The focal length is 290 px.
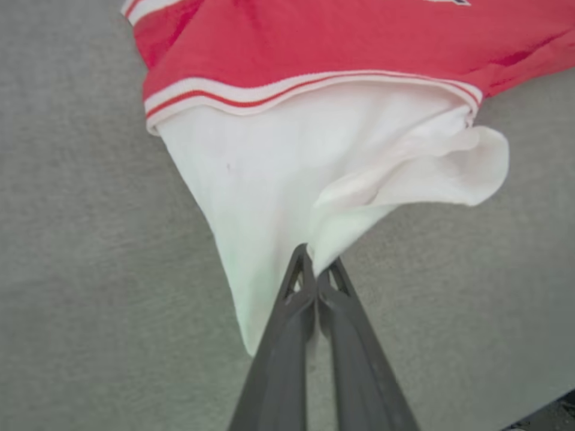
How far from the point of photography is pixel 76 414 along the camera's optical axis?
15.1cm

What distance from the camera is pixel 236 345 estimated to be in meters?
0.157

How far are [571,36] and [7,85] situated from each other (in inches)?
13.86

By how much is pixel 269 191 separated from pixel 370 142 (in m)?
0.059

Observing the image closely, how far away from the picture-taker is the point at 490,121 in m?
0.170

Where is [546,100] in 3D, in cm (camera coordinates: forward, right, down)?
(17.5, 17.3, -7.7)

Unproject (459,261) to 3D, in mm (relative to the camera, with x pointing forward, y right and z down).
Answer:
(164, 100, 27)

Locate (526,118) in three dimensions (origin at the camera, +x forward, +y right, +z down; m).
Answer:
(0.172, 0.155, -0.063)

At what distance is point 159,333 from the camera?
6.07 inches

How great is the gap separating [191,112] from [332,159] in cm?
7.2

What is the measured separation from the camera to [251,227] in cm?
14.5

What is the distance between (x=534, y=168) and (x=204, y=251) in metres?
0.204

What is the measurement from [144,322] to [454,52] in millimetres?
226

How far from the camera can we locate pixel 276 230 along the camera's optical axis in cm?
14.4

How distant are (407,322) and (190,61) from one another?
176 millimetres

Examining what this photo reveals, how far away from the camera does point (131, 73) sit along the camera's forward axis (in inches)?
6.64

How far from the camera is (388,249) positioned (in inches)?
6.35

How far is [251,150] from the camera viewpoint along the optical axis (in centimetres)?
14.6
